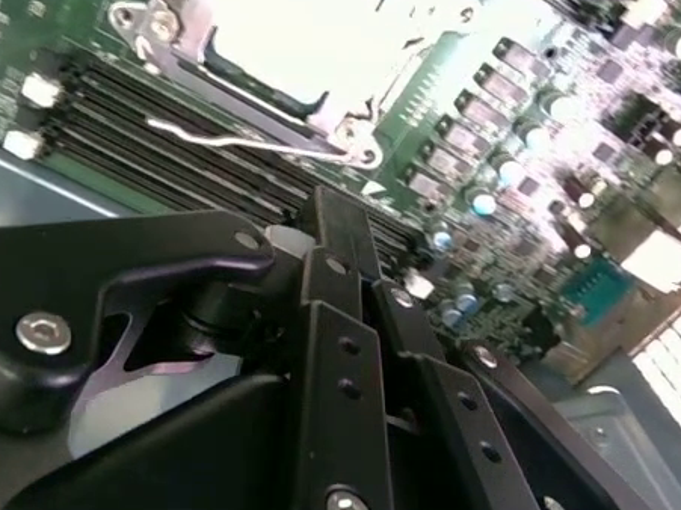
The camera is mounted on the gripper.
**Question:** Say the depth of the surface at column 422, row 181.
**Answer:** ~8.6 inches.

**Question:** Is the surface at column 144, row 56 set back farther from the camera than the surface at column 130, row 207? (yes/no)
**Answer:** No.

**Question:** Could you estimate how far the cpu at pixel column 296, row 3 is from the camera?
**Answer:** ~7.2 inches.

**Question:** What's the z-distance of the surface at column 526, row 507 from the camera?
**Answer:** ~3.0 inches.

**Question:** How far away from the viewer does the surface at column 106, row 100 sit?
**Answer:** ~7.7 inches.

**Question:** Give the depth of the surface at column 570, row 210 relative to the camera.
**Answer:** ~9.3 inches.

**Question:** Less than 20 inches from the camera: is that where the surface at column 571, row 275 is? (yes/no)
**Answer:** Yes.

